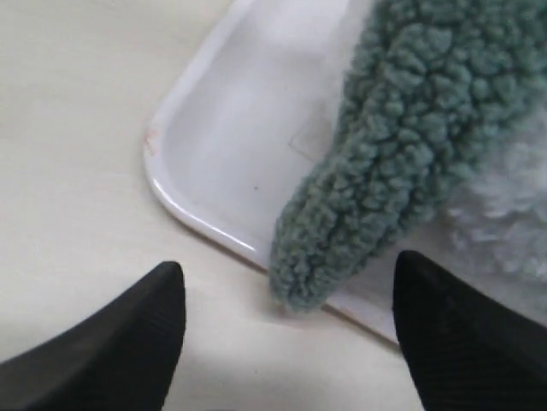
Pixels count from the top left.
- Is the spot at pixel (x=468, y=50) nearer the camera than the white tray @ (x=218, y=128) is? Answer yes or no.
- Yes.
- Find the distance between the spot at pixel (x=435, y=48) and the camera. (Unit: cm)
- 7.5 centimeters.
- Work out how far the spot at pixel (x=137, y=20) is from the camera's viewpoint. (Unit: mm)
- 180 millimeters.
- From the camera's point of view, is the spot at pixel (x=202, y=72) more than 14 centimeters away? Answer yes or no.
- Yes.
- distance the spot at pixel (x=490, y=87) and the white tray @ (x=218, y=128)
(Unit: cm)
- 11.5 centimeters.
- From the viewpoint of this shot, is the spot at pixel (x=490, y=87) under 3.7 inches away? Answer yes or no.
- Yes.
